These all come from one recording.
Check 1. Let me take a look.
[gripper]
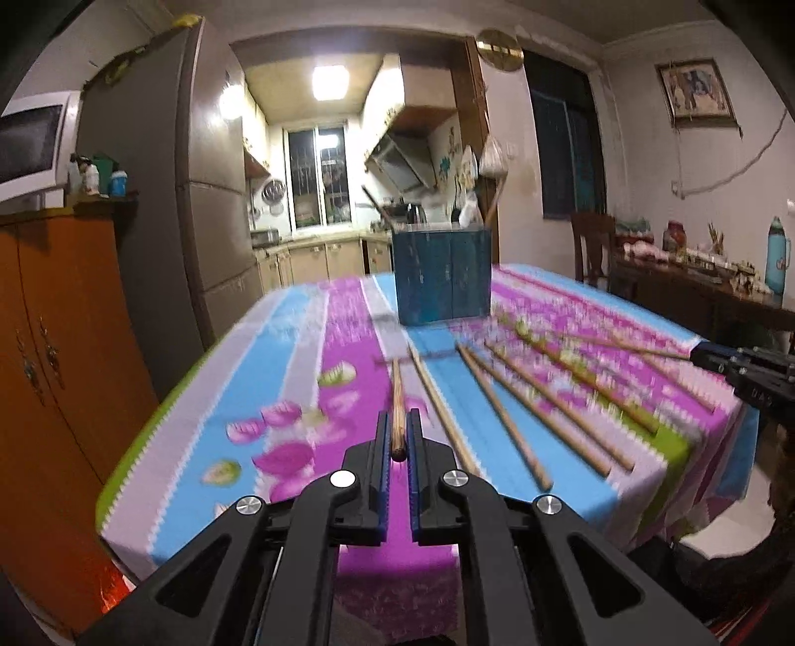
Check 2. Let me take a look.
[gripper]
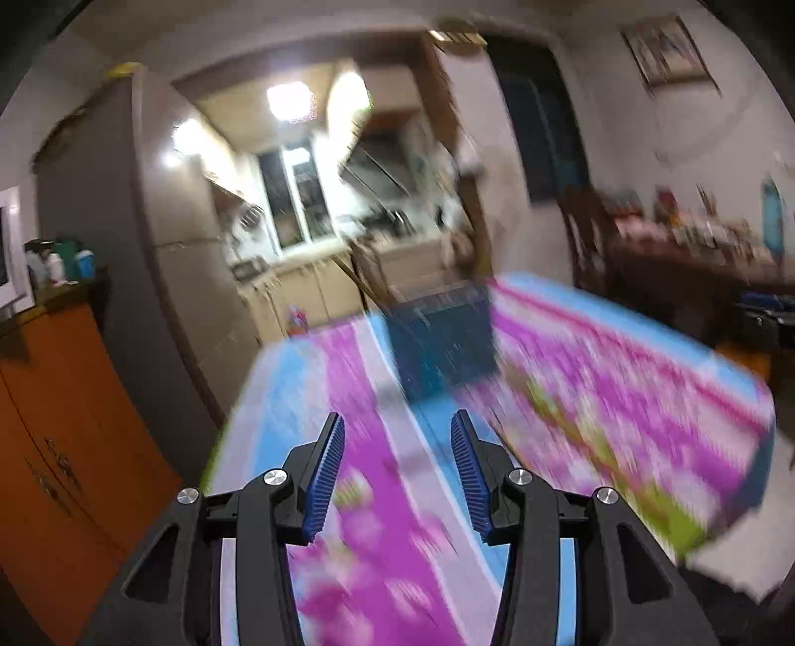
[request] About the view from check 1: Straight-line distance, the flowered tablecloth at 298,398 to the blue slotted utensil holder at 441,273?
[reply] approximately 25.8 cm
